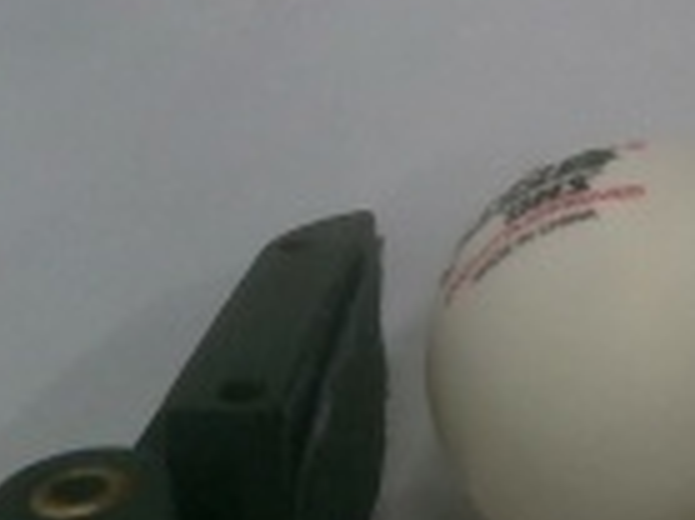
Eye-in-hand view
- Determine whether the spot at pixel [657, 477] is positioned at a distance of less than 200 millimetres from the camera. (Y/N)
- Y
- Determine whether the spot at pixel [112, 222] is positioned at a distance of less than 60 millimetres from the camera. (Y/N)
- N
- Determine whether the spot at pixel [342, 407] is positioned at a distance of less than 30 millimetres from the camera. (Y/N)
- N
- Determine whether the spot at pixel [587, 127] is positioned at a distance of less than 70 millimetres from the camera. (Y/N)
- N
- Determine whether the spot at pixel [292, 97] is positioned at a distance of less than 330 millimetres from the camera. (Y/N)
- Y
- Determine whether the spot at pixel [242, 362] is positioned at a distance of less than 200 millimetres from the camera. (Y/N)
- Y
